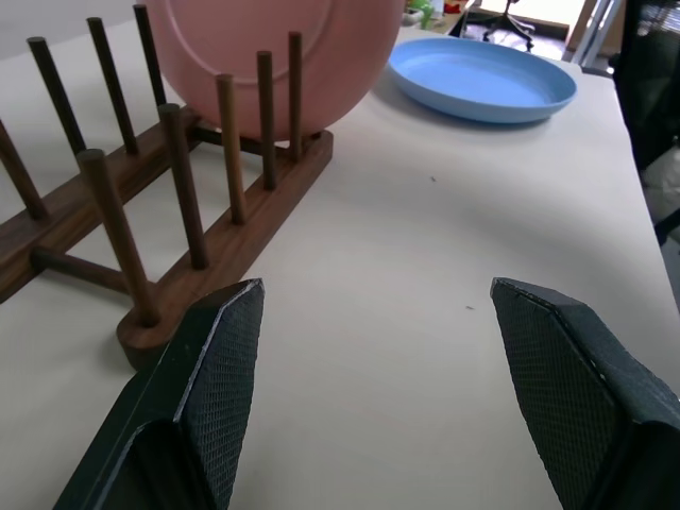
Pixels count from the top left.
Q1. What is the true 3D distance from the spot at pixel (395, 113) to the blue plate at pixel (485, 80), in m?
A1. Approximately 0.154 m.

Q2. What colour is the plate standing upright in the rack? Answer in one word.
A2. Pink

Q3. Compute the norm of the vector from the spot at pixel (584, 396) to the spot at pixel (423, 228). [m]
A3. Just about 0.218 m.

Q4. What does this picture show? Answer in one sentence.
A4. Two dark gripper jaws are open over a white table that holds a wooden dish rack with a pink plate in it and a blue plate lying further back.

